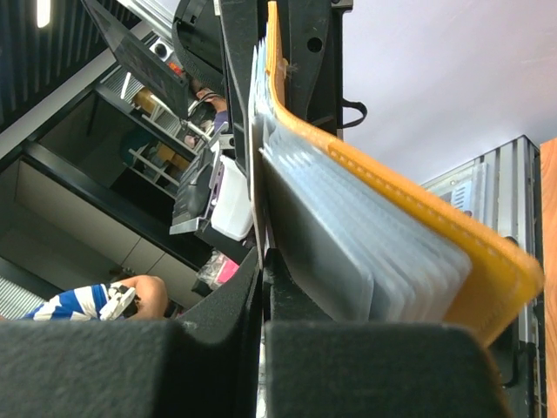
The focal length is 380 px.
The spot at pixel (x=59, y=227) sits 13.7 ft from the camera.
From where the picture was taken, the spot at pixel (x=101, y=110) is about 14.5 ft away.
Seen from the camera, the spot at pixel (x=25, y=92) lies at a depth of 11.7 ft.
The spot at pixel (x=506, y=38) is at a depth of 1.7 ft.
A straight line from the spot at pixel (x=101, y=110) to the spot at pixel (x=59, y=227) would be 4.7 ft long.
